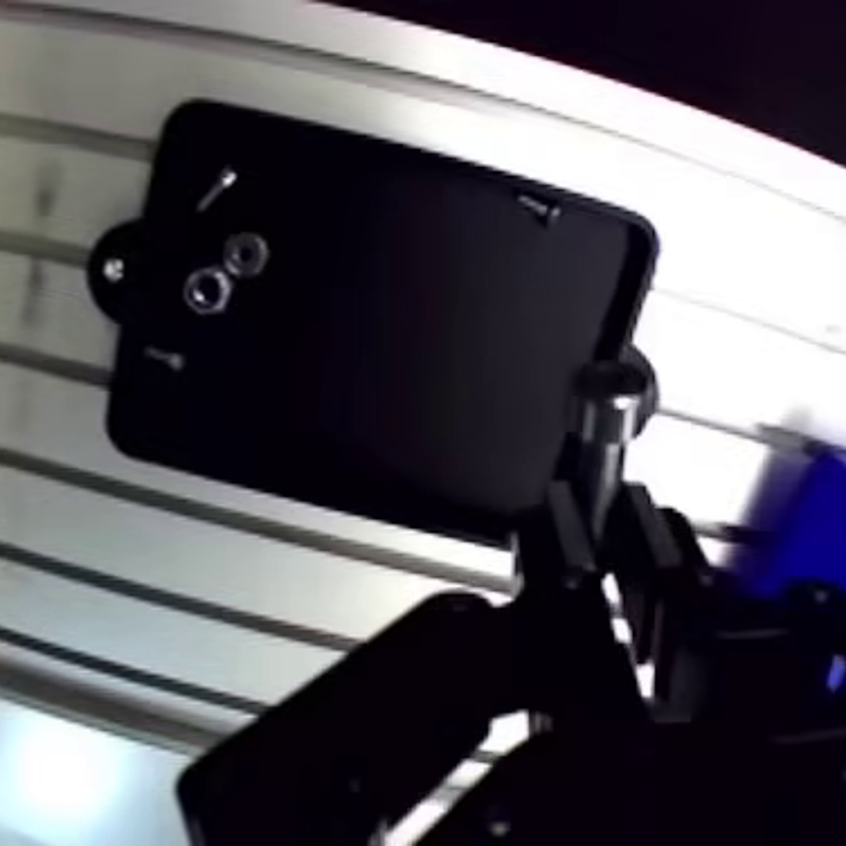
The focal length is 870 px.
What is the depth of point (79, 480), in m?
0.372
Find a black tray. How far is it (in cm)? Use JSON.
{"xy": [372, 338], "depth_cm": 34.7}
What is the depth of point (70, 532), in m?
0.377
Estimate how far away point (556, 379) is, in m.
0.355
